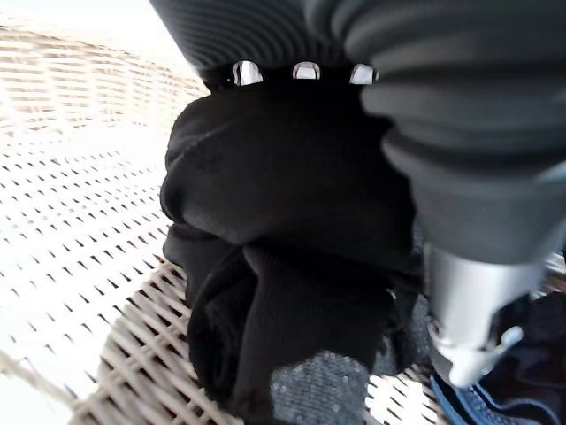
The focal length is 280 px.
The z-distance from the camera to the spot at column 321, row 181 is 8.0 centimeters.
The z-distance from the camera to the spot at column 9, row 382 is 8.2 centimeters.
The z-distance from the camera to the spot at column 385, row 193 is 7.9 centimeters.
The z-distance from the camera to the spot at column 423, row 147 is 5.5 centimeters.
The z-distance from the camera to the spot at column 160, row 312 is 11.9 centimeters.
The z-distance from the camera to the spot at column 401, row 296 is 9.2 centimeters.
